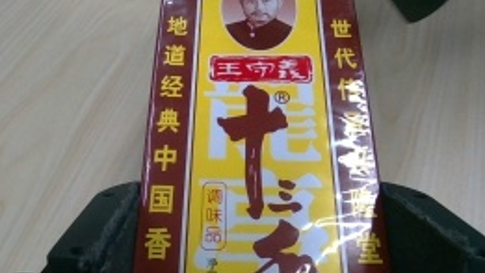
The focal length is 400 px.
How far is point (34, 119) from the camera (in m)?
0.221
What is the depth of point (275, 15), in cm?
10.6
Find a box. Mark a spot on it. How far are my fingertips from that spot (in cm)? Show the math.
Where the fingertips would meet: at (257, 212), depth ≈ 11.4 cm
Box: at (262, 259), depth ≈ 8.3 cm
Forward = object depth − fingertip depth = 8.3 − 11.4 = -3.1 cm
Right of the fingertips ≈ -0.1 cm
Down from the fingertips ≈ 0.8 cm
Distance = √(forward² + right² + down²) = √((-3.1)² + (-0.1)² + 0.8²) = 3.2 cm
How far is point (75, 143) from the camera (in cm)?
20.9
